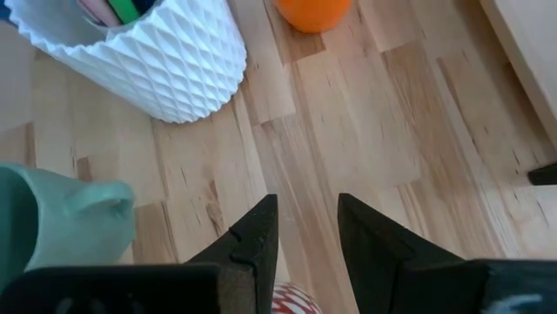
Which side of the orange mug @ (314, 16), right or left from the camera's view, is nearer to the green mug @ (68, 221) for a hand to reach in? Left
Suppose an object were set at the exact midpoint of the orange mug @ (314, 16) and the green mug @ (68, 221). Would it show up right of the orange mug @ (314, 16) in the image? No
